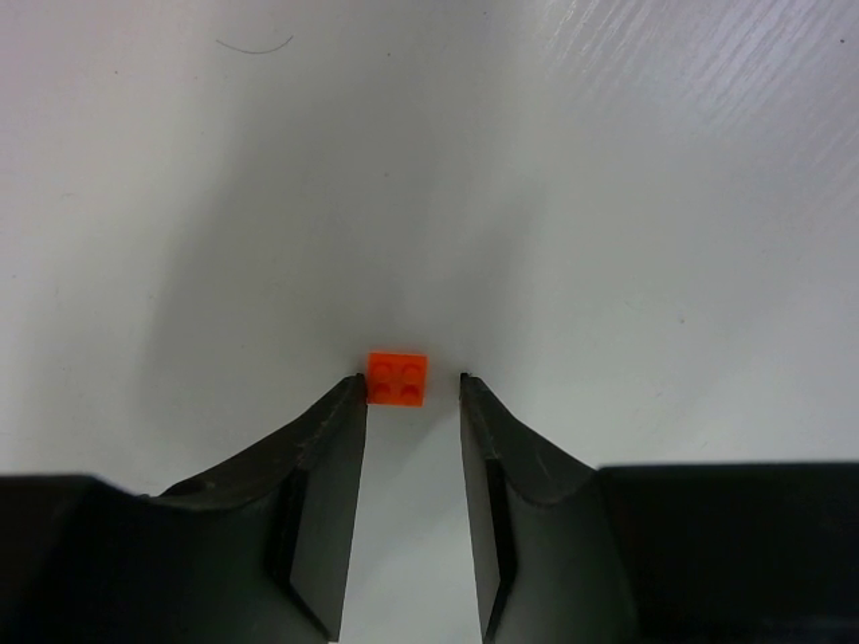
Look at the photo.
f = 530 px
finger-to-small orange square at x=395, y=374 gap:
0.6cm
